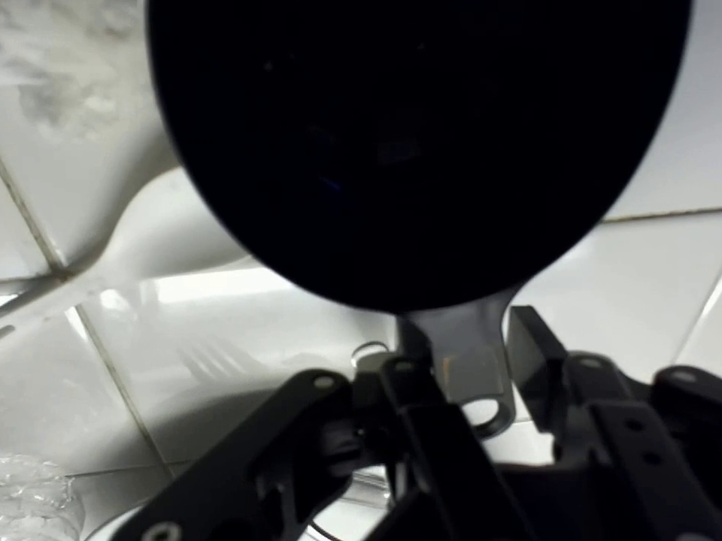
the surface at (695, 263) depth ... 19.2 cm
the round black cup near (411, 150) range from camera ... 14.4 cm
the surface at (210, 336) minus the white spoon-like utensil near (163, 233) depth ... 3.8 cm
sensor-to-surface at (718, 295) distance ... 20.4 cm
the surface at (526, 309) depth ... 15.9 cm
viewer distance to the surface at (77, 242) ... 15.9 cm
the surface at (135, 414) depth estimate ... 21.6 cm
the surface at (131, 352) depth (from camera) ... 19.2 cm
